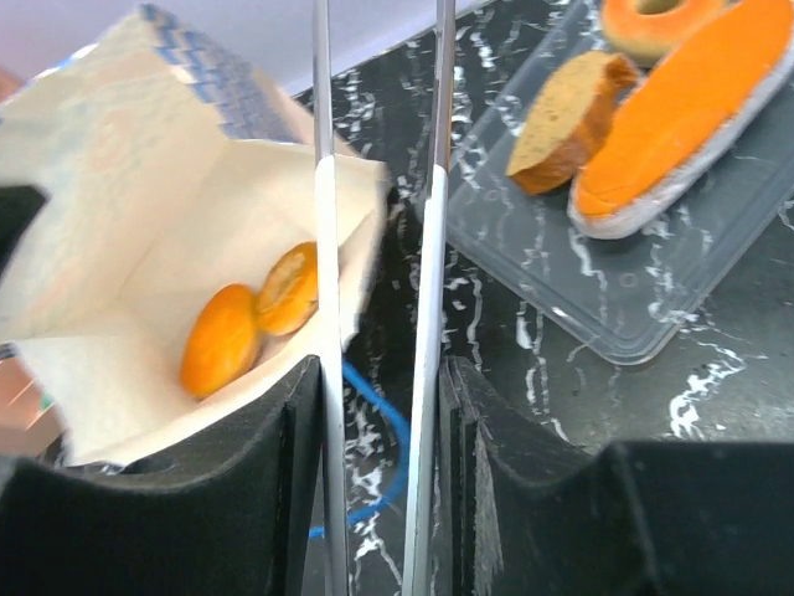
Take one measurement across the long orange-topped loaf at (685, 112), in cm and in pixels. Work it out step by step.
Real span ≈ 7.5 cm
Edges: (650, 76), (724, 151)
Span in pixels = √((724 - 650)² + (151 - 76)²) = 105 px
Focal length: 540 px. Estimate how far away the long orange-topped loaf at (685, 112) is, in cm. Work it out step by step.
Depth = focal length · real span / span in pixels = 540 · 7.5 / 105 = 38.6 cm
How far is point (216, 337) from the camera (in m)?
0.48
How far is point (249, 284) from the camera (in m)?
0.51
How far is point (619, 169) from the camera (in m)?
0.37
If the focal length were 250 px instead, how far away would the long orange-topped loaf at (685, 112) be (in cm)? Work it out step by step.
Depth = focal length · real span / span in pixels = 250 · 7.5 / 105 = 17.9 cm
